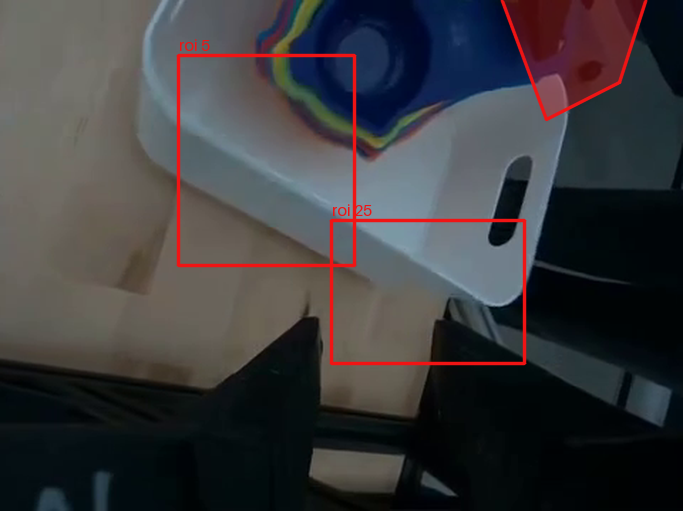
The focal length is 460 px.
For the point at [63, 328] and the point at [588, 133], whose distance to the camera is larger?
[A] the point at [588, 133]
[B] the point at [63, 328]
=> A
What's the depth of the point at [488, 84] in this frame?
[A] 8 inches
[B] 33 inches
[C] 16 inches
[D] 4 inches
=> A
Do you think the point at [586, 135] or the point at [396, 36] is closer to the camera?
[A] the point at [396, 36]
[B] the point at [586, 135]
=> A
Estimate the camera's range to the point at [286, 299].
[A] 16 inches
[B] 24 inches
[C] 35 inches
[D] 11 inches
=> D
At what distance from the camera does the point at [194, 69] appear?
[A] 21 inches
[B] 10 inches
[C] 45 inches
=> B
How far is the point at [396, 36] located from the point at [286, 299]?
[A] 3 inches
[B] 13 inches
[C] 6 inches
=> C
